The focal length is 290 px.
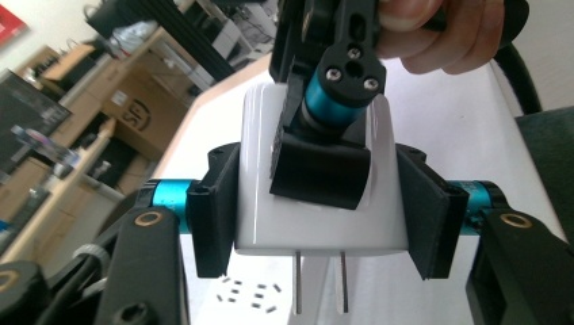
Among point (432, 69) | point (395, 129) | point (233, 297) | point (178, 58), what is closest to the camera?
point (432, 69)

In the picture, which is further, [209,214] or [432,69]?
[432,69]

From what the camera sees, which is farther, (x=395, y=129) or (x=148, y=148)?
(x=148, y=148)

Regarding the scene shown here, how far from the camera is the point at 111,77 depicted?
8.774 ft

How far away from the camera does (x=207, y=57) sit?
1.680 meters

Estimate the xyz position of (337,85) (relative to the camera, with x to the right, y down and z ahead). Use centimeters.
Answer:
(1.3, -1.9, 7.3)

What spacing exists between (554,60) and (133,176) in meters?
2.795

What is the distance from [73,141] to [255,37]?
1820 mm

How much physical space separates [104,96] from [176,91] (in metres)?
0.730

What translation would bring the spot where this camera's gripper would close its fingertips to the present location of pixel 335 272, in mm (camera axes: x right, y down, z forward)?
(25, 72, 99)

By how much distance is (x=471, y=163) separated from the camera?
0.200 m

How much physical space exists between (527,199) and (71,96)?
118.70 inches

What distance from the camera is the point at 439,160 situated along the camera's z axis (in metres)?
0.216

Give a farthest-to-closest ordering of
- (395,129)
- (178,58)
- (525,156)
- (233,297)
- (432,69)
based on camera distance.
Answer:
1. (178,58)
2. (395,129)
3. (233,297)
4. (525,156)
5. (432,69)

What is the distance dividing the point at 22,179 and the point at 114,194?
0.577 meters

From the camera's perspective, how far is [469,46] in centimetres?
14.5

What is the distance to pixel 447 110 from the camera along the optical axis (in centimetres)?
23.9

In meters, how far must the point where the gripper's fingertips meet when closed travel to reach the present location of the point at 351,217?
0.028

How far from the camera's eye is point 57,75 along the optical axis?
241.7 centimetres

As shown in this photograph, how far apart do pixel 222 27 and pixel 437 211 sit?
112.75 inches

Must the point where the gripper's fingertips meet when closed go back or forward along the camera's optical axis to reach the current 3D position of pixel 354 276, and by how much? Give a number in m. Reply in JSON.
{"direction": "forward", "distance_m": 0.089}

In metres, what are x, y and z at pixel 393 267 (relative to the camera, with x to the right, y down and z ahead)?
(0.069, 0.068, 0.190)

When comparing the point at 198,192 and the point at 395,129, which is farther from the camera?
the point at 395,129

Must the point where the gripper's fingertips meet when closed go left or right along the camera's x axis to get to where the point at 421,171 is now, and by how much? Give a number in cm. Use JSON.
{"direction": "right", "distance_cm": 3.0}

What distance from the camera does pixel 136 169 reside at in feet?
8.615

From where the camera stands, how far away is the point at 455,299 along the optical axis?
0.526 ft

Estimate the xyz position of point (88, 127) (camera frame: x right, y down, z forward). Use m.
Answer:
(-1.683, -0.295, 2.475)
